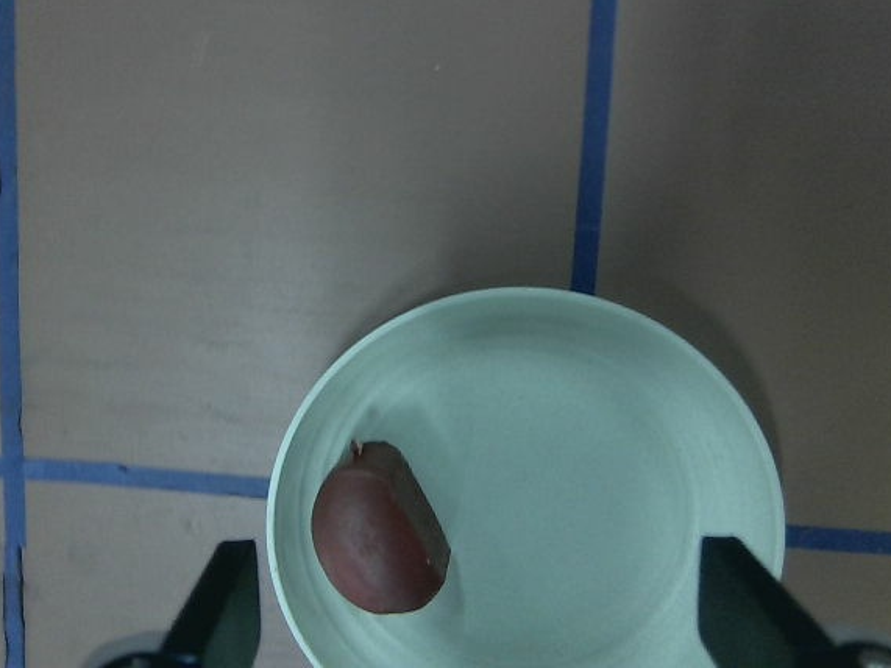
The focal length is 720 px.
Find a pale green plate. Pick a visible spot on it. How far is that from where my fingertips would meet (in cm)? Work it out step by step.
Where the fingertips would meet: at (473, 555), depth ≈ 16.0 cm
Pale green plate: at (578, 445), depth ≈ 29.5 cm
Ahead = object depth - fingertip depth = 29.5 - 16.0 = 13.5 cm
Right of the fingertips ≈ 5.3 cm
Down from the fingertips ≈ 0.4 cm
Straight-line distance = √(ahead² + right² + down²) = √(13.5² + 5.3² + 0.4²) = 14.5 cm
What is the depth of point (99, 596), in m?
0.324
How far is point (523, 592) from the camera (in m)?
0.305
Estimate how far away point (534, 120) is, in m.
0.283
